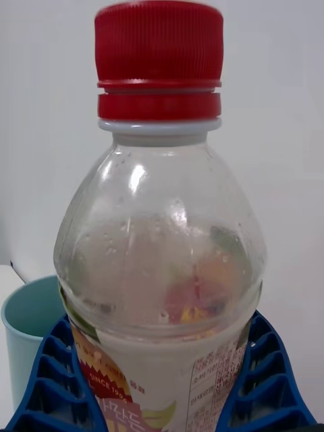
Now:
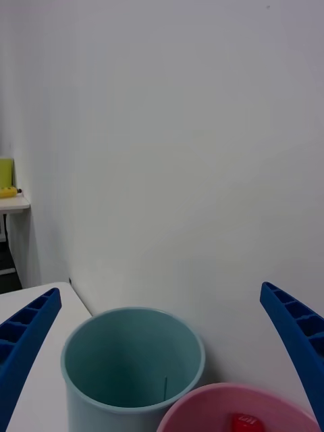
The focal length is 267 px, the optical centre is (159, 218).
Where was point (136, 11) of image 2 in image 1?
[69, 16]
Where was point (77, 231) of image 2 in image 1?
[19, 215]
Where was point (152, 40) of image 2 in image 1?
[83, 46]
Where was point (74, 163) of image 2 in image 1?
[14, 148]
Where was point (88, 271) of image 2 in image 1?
[29, 252]
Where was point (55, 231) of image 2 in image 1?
out of view
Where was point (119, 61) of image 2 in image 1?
[55, 57]
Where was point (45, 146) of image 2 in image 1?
out of view
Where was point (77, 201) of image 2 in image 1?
[17, 186]
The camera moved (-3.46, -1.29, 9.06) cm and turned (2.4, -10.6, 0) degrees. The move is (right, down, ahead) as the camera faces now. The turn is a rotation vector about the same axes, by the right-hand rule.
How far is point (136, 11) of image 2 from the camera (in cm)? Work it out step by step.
In image 1: (69, 16)
Lens distortion: too large to triangulate
Depth ≈ 42.3 cm
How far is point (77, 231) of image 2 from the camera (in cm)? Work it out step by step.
In image 1: (19, 215)
Lens distortion: small
With the camera's turn undone = (19, 215) rotated by (-2.4, 10.6, 0) degrees = (77, 226)
Disparity in y = 226 - 231 = -5 px, too small to triangulate
Depth ≈ 79.3 cm
